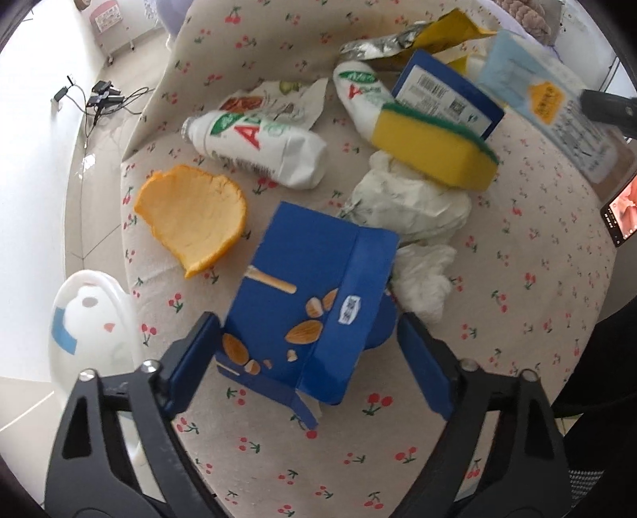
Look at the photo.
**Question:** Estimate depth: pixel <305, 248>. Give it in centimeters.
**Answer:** 12.2 centimeters

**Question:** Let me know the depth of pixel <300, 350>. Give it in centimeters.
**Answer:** 10.9 centimeters

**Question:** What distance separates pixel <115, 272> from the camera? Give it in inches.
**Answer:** 19.5 inches

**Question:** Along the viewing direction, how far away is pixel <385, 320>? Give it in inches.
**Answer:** 4.4 inches

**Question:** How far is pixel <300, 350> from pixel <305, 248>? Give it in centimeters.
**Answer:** 5.0 centimeters

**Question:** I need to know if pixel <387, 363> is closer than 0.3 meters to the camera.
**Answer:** yes

